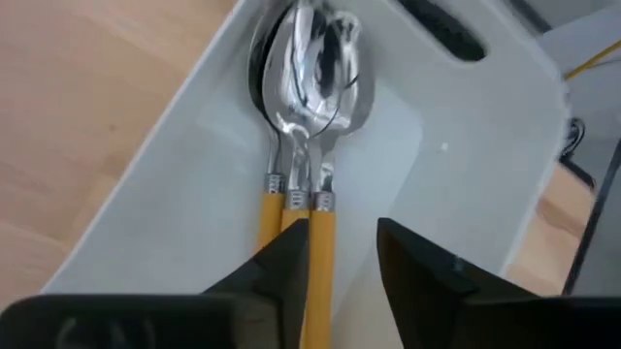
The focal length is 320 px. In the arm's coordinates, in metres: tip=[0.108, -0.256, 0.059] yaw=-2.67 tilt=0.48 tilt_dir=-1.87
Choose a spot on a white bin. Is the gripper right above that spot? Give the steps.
White bin: pixel (475, 145)
Spot straight below the gripper: (303, 213)
Error right in the image ≈ 0.083 m
Error up in the image ≈ 0.032 m
Image right, in the arm's axes = (cos(yaw), sin(yaw)) = (cos(-2.67), sin(-2.67)) = (-0.891, -0.454)
Image up, in the arm's axes = (-sin(yaw), cos(yaw)) = (0.454, -0.891)
Move = error right × image right + error up × image up = 0.083 × (-0.891, -0.454) + 0.032 × (0.454, -0.891) = (-0.059, -0.066) m
Target = tip + move = (0.108, -0.256) + (-0.059, -0.066) = (0.049, -0.322) m
Length of the move = √((-0.059)² + (-0.066)²) = 0.089 m
Lined up (within 0.02 m)? 0.089 ≥ 0.02, so no
